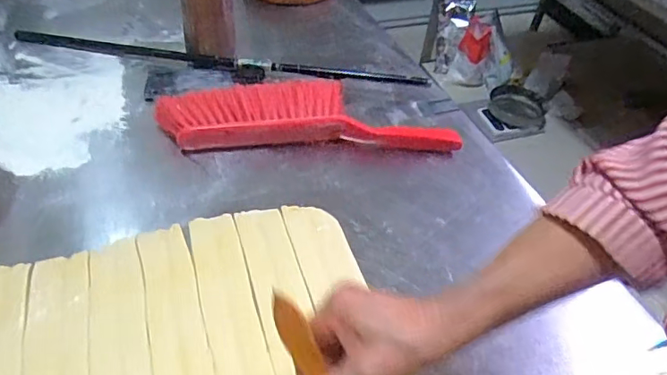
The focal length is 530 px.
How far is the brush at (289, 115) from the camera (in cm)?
69.8
